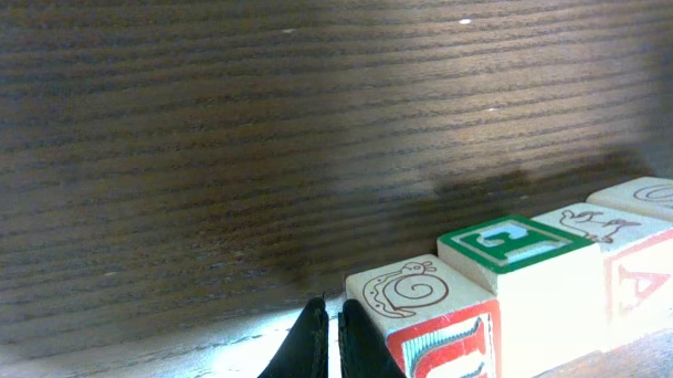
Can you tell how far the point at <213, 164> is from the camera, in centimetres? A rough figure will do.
Its depth is about 9cm.
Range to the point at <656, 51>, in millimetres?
The camera is 124mm from the point at <656, 51>.
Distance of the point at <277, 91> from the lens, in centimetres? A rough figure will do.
I'd estimate 9cm.
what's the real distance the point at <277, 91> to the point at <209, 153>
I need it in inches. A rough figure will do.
1in or so.
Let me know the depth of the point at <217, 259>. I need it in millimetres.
It's roughly 94mm from the lens.
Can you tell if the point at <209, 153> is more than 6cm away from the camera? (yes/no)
Yes
